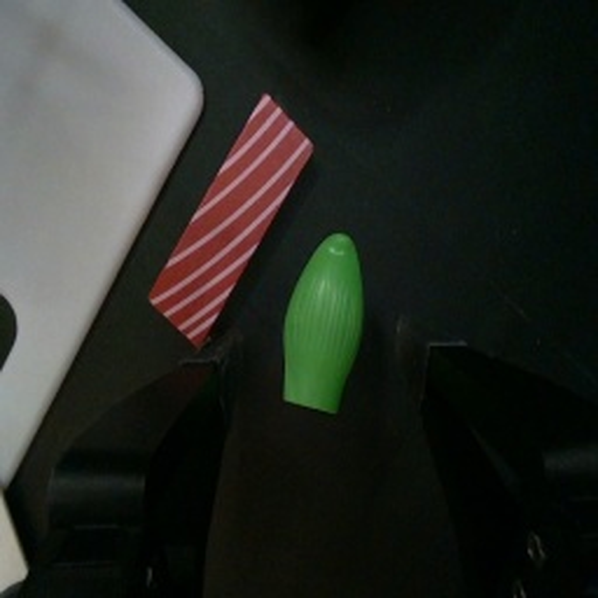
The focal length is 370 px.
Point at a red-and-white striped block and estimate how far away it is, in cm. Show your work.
Pixel: (237, 218)
Endpoints: (202, 204), (260, 237)
Span in the image = sqrt((260 - 202)^2 + (237 - 204)^2) = 67 px
Physical span: about 2.6 cm
Depth = focal length * physical span / span in the image = 370 * 2.6 / 67 = 14.4 cm
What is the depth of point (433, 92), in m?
0.159
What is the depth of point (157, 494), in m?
0.076
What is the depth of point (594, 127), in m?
0.167
